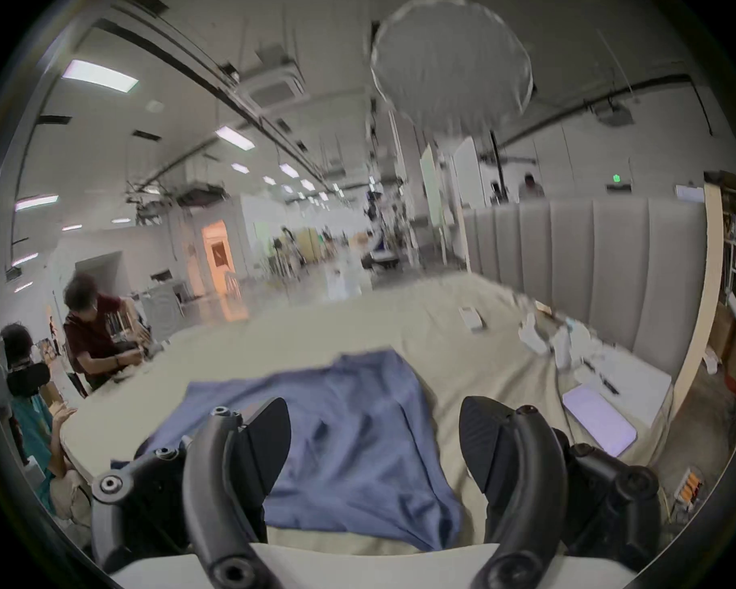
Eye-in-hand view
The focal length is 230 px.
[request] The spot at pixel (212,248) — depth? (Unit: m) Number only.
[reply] 6.40
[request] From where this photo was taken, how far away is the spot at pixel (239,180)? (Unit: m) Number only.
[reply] 6.28
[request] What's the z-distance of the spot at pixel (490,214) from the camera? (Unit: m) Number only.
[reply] 0.86
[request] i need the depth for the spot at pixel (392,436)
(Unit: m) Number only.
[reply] 0.32
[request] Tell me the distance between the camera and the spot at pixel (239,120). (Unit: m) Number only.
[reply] 3.58
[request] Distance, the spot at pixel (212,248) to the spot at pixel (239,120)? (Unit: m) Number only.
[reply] 4.30
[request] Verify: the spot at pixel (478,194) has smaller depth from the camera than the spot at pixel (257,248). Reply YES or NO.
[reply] YES
